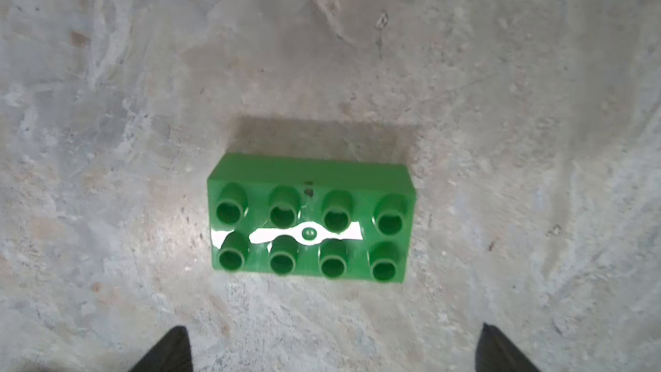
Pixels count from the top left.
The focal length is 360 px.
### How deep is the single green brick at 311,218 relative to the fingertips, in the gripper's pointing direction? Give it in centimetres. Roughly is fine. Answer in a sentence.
The single green brick at 311,218 lies ahead of the gripper tips, along the gripper axis, by 3 cm.

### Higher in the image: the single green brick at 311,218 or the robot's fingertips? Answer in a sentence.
The single green brick at 311,218 is higher in the image.

